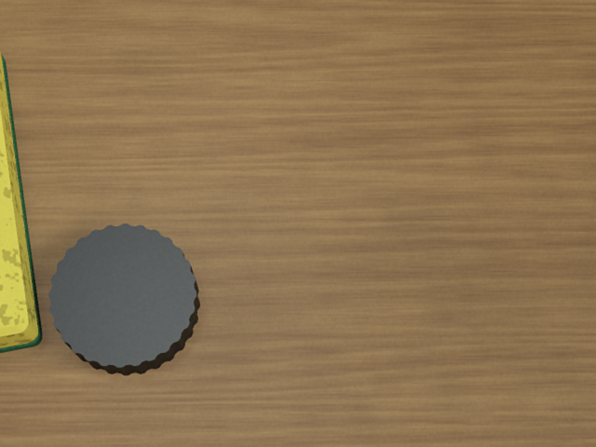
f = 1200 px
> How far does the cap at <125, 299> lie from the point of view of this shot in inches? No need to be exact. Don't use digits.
Fifteen inches
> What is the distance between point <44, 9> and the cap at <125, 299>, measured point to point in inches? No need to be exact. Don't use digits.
Five inches
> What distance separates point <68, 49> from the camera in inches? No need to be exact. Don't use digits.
Seventeen inches
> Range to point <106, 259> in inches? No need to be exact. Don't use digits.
Fifteen inches
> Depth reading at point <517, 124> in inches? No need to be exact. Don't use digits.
Sixteen inches
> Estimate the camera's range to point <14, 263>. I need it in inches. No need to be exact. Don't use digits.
Fifteen inches
